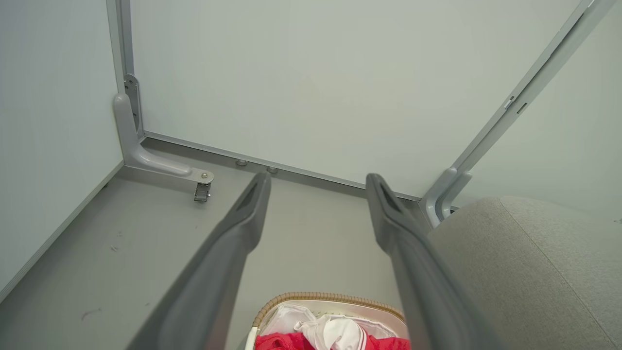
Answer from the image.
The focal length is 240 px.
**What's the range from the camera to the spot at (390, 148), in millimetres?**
759 mm.

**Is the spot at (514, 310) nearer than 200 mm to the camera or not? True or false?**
False.

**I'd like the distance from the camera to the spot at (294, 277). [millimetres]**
608 mm.

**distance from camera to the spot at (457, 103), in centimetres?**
66.8 cm.

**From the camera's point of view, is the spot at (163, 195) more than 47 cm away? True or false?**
True.

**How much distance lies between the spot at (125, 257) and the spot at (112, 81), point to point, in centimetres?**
38.6 cm.

